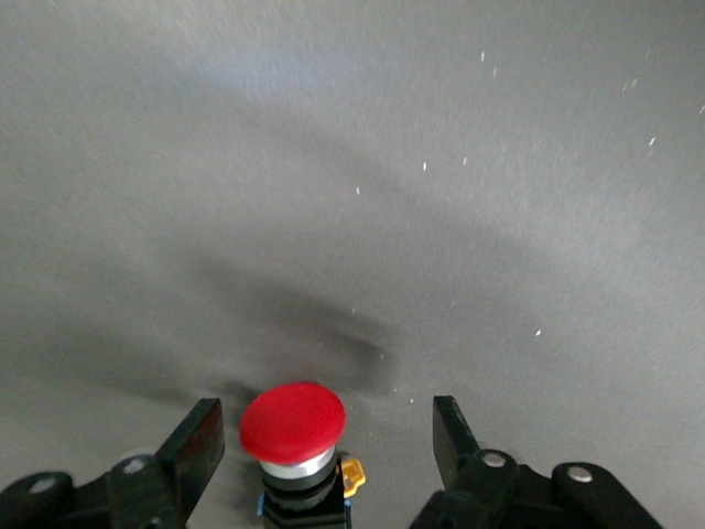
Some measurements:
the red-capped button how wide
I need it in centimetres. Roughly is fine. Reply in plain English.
The real-world width of the red-capped button is close to 4 cm.

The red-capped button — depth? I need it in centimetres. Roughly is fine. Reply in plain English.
The depth at the red-capped button is 15 cm.

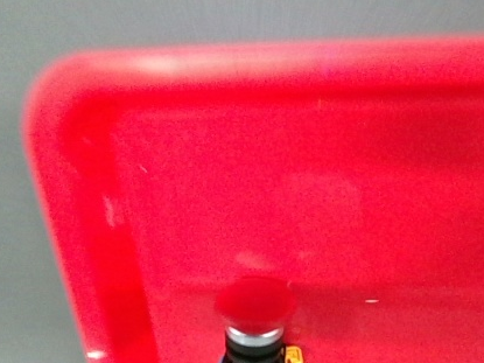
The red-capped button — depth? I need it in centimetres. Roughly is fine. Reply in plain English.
The depth at the red-capped button is 24 cm.

